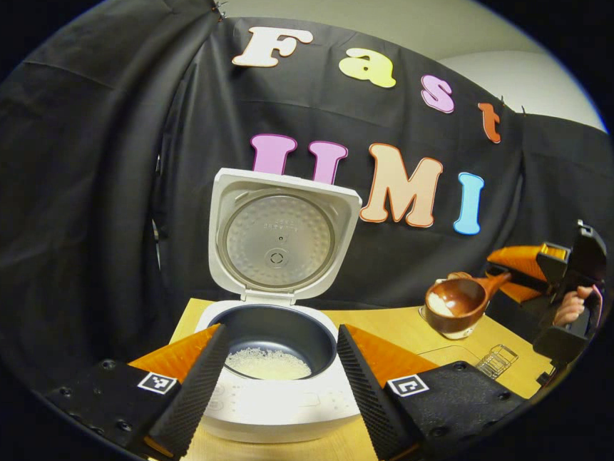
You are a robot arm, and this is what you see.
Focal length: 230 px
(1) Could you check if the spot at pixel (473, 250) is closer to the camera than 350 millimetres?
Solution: no
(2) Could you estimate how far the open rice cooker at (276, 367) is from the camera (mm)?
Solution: 338 millimetres
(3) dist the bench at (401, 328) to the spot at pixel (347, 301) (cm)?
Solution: 26.2 centimetres
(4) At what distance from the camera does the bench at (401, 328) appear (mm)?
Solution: 629 millimetres
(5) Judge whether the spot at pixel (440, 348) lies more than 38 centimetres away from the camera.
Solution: yes
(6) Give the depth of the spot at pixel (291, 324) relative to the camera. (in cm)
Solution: 39.3 centimetres
